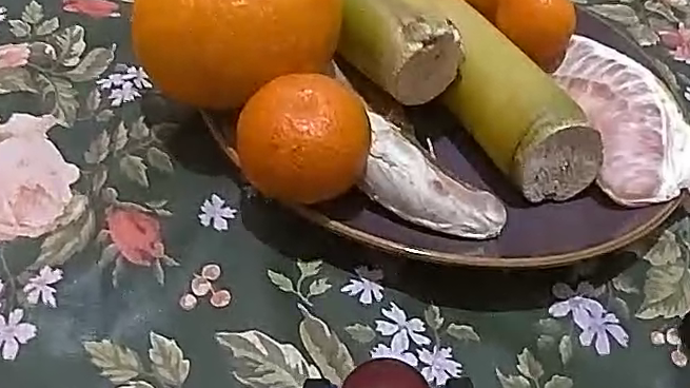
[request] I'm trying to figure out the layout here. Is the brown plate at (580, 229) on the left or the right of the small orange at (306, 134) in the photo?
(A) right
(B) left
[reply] (A)
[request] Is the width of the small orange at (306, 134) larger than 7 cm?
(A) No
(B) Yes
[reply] (A)
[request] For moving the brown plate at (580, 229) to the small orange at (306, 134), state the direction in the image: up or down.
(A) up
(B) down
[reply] (A)
